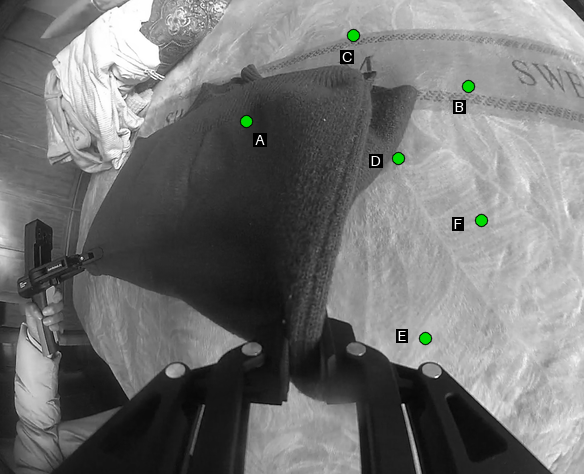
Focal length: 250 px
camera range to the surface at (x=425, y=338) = 5.8 inches
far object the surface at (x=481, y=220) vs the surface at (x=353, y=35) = The surface at (x=353, y=35)
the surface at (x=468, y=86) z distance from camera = 6.0 inches
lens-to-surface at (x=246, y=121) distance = 8.5 inches
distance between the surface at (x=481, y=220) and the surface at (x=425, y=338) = 3.8 inches
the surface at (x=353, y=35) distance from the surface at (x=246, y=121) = 7.3 inches
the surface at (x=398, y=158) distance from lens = 7.1 inches
